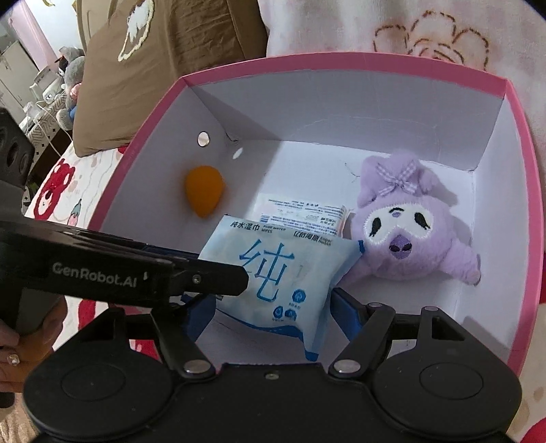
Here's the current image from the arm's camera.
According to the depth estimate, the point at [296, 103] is 0.198m from the camera.
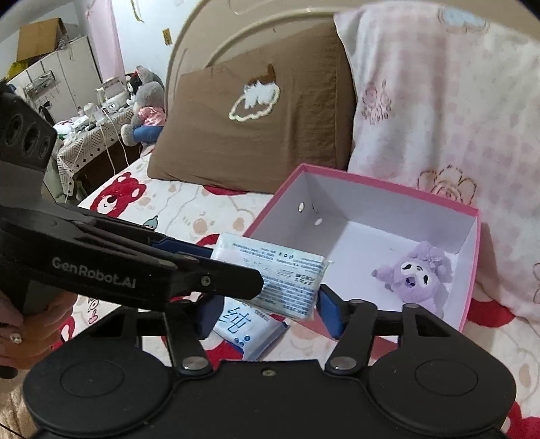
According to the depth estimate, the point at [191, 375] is 0.052m from the camera.
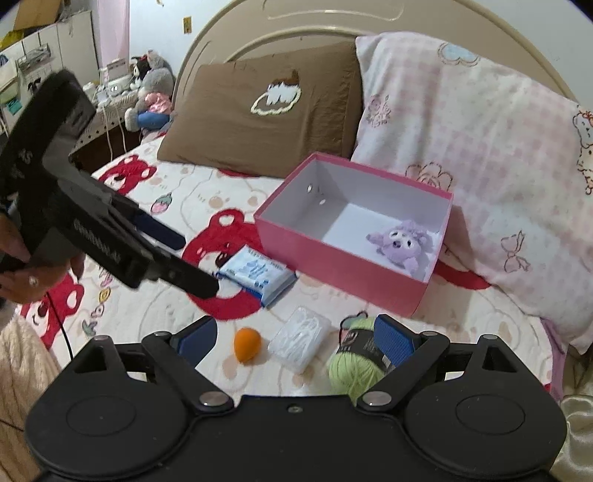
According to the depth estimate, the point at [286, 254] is 0.464m from the camera.
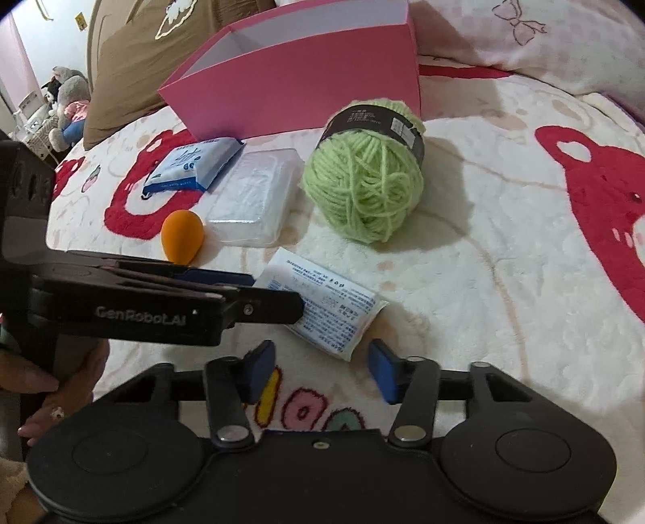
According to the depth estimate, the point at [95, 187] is 0.438m from the camera.
